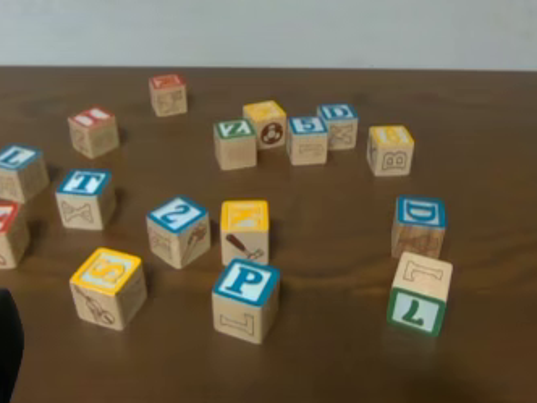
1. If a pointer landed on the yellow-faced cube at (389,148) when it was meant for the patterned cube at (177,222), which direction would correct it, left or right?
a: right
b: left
b
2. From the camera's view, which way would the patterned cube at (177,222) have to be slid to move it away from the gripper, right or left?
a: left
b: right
a
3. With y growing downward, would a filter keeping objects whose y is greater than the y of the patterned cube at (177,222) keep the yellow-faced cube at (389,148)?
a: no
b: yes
a
